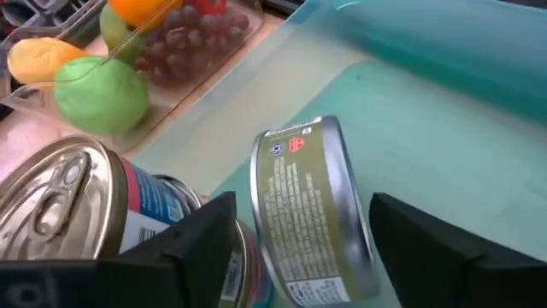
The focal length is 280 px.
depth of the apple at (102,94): 25 centimeters
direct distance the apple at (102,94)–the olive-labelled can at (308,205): 24 centimeters
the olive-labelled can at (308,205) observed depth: 10 centimeters
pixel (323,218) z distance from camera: 9 centimeters
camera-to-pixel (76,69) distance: 25 centimeters
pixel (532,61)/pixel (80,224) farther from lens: pixel (532,61)
